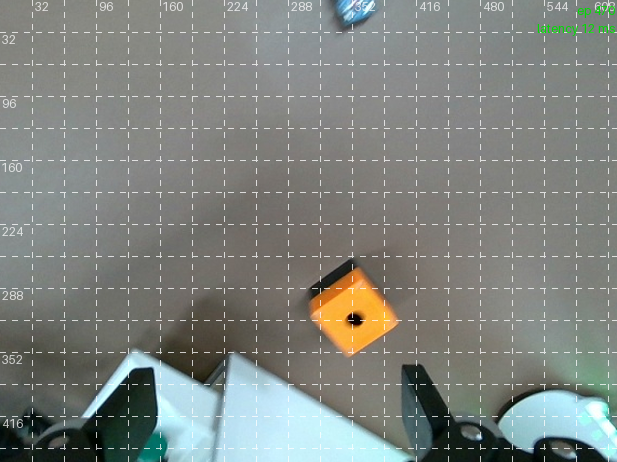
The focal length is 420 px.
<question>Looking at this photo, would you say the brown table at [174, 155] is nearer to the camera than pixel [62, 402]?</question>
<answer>yes</answer>
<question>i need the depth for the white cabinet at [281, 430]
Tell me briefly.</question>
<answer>Around 50.0 cm.</answer>
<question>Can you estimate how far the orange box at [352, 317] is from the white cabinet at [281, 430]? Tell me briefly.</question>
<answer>Somewhere around 15.8 cm.</answer>
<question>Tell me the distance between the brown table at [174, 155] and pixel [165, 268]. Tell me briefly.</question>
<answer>roughly 14.5 cm</answer>
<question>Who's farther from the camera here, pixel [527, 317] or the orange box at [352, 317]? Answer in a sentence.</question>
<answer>Pixel [527, 317] lies farther out.</answer>
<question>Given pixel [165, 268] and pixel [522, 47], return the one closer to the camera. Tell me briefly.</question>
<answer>Looks like pixel [522, 47].</answer>
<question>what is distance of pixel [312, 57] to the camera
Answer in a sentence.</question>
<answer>It's about 44.5 cm away.</answer>
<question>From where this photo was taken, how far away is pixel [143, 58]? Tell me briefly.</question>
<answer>About 43.5 cm from the camera.</answer>
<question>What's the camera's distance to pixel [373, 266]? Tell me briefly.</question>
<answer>54.0 cm or so.</answer>
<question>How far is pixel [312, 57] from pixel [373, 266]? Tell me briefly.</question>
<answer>About 26.4 cm.</answer>
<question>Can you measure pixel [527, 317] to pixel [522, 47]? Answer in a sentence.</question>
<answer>I'd say 35.4 cm.</answer>
